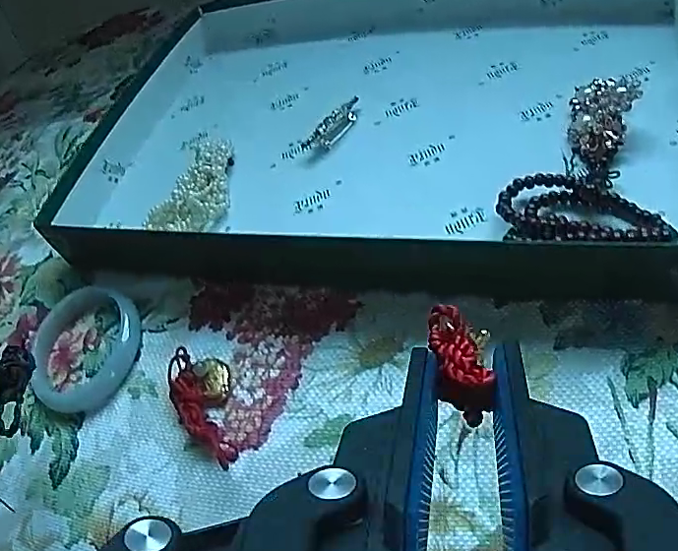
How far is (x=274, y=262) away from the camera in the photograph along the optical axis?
0.25m

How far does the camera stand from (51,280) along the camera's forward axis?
0.33 m

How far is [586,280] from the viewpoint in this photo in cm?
20.3

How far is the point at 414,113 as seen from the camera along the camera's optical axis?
0.31 metres

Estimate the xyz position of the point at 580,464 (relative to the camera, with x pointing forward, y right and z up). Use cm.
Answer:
(8.0, 3.4, -2.8)

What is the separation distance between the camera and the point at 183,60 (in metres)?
0.40

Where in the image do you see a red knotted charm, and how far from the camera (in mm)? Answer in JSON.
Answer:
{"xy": [457, 352], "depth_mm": 124}

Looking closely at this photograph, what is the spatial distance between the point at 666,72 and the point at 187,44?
12.60 inches

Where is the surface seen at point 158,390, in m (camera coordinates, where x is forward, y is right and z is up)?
(0.256, -0.081, -0.051)

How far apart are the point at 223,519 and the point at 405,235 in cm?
14.1

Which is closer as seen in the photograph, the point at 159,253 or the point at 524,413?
the point at 524,413

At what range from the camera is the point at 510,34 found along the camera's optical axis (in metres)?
0.33

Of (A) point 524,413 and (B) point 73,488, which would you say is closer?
(A) point 524,413

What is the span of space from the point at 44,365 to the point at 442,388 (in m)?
0.24

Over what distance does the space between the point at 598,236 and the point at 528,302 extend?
3.7 cm

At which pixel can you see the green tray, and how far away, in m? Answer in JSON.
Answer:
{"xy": [391, 257], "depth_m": 0.224}

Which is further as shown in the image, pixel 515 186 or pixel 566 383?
pixel 515 186

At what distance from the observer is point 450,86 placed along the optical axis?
31.5 centimetres

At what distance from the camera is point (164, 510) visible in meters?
0.22
